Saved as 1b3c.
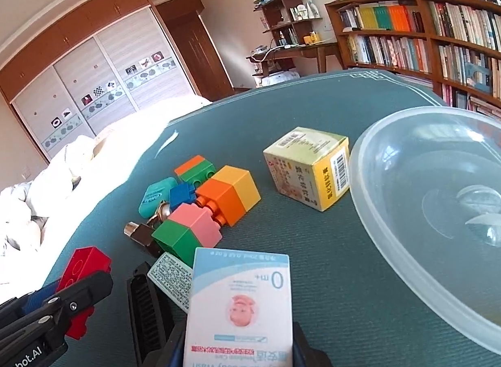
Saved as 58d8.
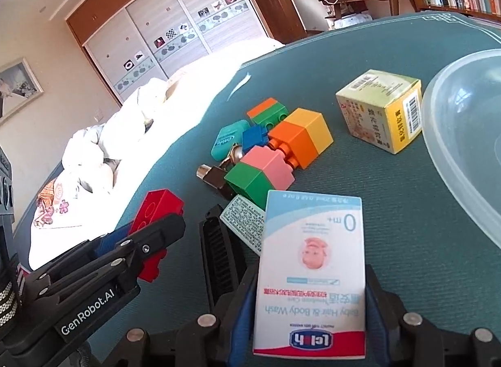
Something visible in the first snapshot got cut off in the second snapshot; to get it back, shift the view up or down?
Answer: Up.
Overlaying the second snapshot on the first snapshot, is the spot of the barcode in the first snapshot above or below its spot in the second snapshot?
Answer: Below.
